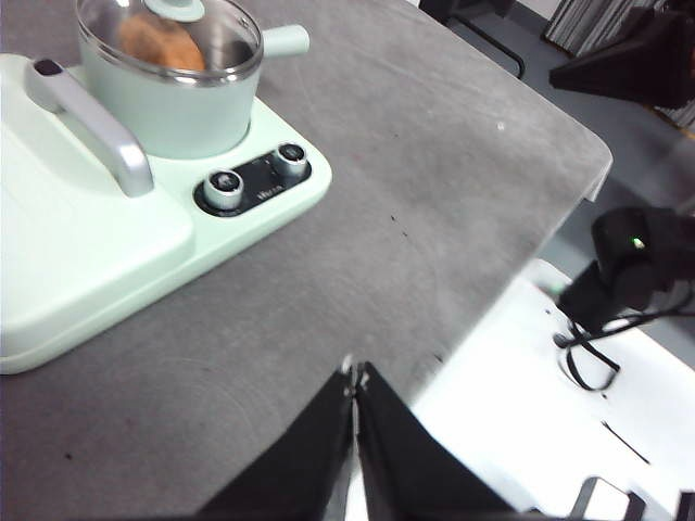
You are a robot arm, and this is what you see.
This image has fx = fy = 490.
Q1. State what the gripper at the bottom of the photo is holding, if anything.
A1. Nothing

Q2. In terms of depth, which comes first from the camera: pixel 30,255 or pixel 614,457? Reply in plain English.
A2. Pixel 30,255.

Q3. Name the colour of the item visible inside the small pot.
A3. Orange-brown

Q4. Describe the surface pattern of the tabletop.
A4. The tabletop has a mottled, concrete-like pattern with a few small pale and dark specks.

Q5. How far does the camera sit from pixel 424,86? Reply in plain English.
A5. Close to 808 mm.

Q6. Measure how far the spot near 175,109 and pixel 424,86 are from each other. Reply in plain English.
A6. Roughly 495 mm.

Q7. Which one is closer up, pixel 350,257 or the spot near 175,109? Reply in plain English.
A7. Should be the spot near 175,109.

